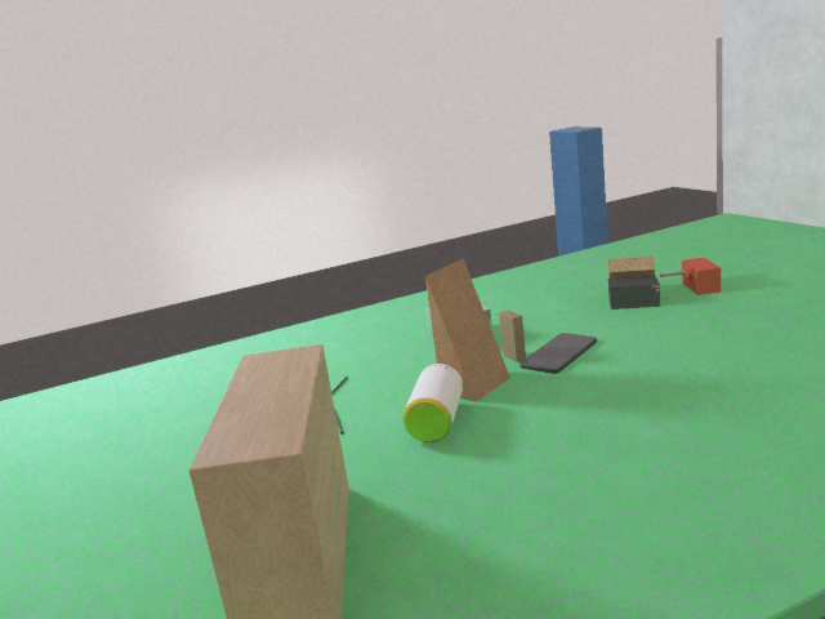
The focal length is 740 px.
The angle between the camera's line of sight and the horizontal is 18 deg.
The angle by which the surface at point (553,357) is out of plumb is 90 deg.
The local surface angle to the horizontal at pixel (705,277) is 90 deg.
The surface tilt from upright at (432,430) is 0 deg.
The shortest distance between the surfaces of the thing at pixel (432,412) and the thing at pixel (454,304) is 1.0 cm.
